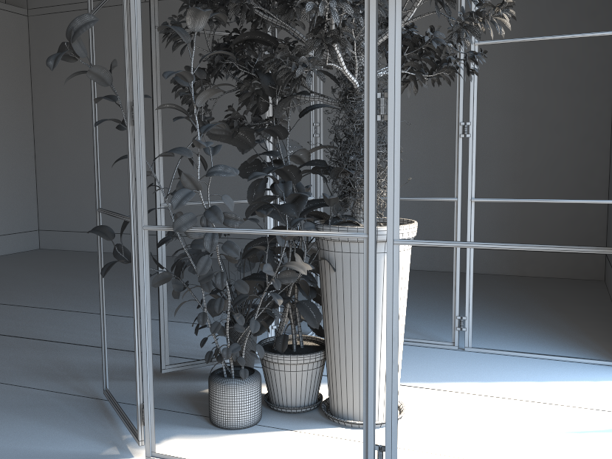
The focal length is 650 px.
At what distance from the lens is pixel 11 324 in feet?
18.9

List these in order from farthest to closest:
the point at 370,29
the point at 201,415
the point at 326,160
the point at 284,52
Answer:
1. the point at 326,160
2. the point at 201,415
3. the point at 284,52
4. the point at 370,29

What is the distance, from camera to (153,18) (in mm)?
4010

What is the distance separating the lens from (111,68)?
3271mm

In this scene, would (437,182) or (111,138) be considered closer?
(437,182)

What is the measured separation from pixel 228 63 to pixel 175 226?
1.32 meters

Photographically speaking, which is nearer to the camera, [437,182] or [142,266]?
[142,266]

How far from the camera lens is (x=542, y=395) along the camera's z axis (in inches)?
159

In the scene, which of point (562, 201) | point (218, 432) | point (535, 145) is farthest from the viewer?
point (535, 145)

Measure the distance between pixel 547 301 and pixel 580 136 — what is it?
2206 mm

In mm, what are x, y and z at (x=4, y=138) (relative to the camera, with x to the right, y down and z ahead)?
(-4672, -1411, 9988)

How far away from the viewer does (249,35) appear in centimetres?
373

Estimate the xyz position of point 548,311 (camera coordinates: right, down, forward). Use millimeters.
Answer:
(2264, 771, 6203)

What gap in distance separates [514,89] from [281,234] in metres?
5.98

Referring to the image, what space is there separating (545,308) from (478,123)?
106 inches

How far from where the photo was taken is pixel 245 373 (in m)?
3.50

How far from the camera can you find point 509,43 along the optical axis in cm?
786

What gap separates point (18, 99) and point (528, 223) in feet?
25.7

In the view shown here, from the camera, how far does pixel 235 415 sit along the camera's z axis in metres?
3.48

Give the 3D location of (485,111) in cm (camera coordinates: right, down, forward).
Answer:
(218, -143, 803)

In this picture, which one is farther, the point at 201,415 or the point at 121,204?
the point at 121,204

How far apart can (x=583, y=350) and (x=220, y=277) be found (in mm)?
3118

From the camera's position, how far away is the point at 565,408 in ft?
12.5
